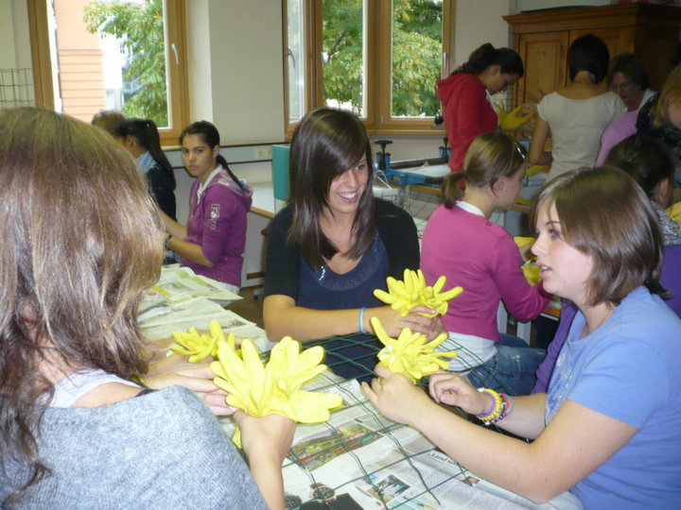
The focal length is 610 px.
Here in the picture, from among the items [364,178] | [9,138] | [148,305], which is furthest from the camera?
[148,305]

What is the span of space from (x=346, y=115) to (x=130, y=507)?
1.19 metres

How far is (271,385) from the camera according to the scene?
791 millimetres

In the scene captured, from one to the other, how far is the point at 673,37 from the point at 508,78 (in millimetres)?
1814

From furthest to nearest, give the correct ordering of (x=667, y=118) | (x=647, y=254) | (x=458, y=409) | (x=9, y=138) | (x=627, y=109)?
(x=627, y=109) → (x=667, y=118) → (x=458, y=409) → (x=647, y=254) → (x=9, y=138)

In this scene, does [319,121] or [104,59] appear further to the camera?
[104,59]

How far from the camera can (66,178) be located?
60cm

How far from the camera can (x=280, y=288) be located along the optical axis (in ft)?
5.26

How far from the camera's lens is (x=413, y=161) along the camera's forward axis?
405 cm

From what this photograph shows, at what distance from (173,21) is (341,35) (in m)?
1.50

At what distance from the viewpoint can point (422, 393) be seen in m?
1.04

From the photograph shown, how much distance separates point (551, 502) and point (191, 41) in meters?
4.22

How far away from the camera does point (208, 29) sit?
427 cm

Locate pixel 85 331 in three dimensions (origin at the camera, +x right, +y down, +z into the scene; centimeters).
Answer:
(-26, 8, 63)

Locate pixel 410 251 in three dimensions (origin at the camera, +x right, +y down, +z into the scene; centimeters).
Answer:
(19, -1, 169)

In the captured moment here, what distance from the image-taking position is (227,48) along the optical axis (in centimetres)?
439

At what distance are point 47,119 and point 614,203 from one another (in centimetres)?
88

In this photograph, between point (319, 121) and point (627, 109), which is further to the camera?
point (627, 109)

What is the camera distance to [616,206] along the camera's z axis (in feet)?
3.46

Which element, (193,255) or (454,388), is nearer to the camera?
(454,388)

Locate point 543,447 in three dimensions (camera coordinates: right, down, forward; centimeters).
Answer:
(32, 31, 98)

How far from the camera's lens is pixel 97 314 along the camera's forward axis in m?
0.63

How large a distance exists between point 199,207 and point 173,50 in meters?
2.25
